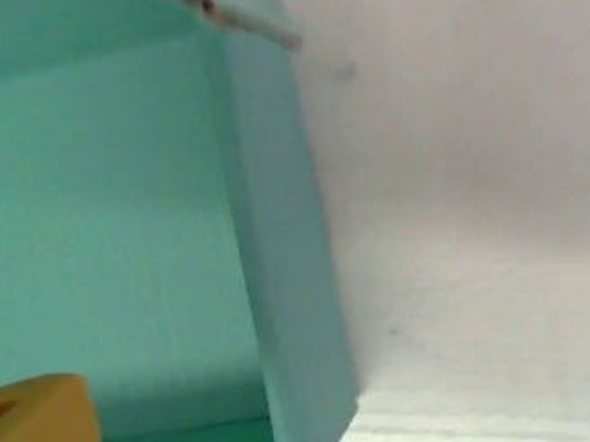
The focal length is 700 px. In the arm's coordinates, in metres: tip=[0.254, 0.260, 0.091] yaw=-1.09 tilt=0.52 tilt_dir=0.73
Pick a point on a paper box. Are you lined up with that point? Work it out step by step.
Paper box: at (20, 233)
Where the gripper would land: (416, 298)
Error right in the image ≈ -0.105 m
Error up in the image ≈ 0.017 m
Image right, in the arm's axes = (cos(yaw), sin(yaw)) = (cos(-1.09), sin(-1.09)) = (0.462, -0.887)
Image up, in the arm's axes = (-sin(yaw), cos(yaw)) = (0.887, 0.462)
Move = error right · image right + error up · image up = -0.105 · (0.462, -0.887) + 0.017 · (0.887, 0.462) = (-0.033, 0.101) m
New position = tip + move = (0.254, 0.260) + (-0.033, 0.101) = (0.221, 0.361) m
Distance to move = √((-0.033)² + 0.101²) = 0.106 m
Lined up (within 0.02 m)? 0.106 ≥ 0.02, so no
